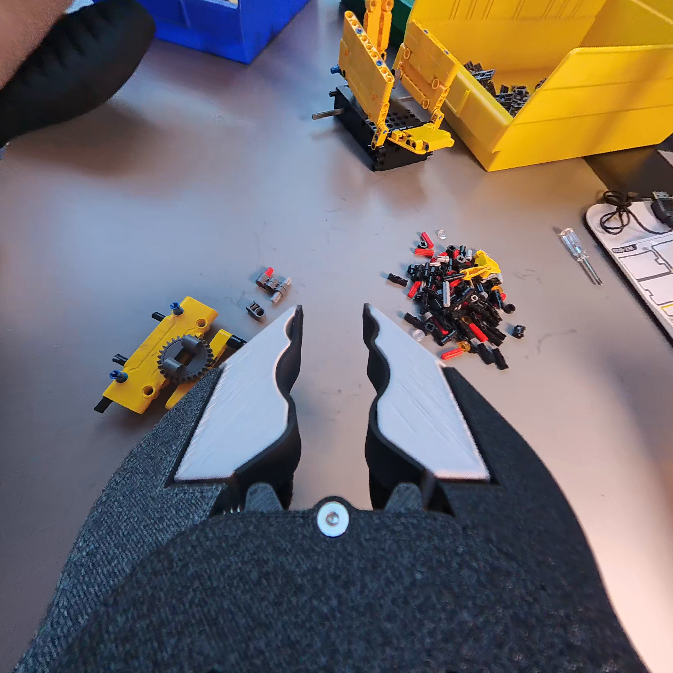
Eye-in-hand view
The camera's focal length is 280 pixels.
what is distance between the yellow gear assembly @ <160, 355> and the table @ <182, 204>
Give it in inches. Answer in a sentence.
distance from the yellow gear assembly @ <160, 355> to the table @ <182, 204> is roughly 5.7 inches
what is distance between the spot at <650, 180> and the spot at <445, 356>
Give it in inches. Answer in a sentence.
distance from the spot at <650, 180> to the spot at <445, 356> is roughly 14.3 inches
what is distance between the spot at <137, 340> and the spot at <25, 240>
Give it in inches. Answer in a sentence.
distance from the spot at <137, 340> to the spot at <25, 240> is roughly 4.9 inches
what is distance between the spot at <369, 385> and the spot at <157, 419>
Give it in inches. Answer in a sentence.
distance from the spot at <369, 385> to the spot at <157, 419> is roughly 5.1 inches
Does the table @ <182, 204> lie farther from the camera than the yellow gear assembly @ <160, 355>? Yes or no?
yes
Okay, the spot at <650, 180> versus the spot at <137, 340>: which one's closer to the camera? Answer in a sentence.
The nearer to the camera, of the spot at <650, 180> and the spot at <137, 340>, is the spot at <137, 340>.
Which one's nearer, the spot at <25, 240> or the spot at <157, 419>? Answer in a sentence.
Out of the spot at <25, 240> and the spot at <157, 419>, closest to the camera is the spot at <157, 419>.
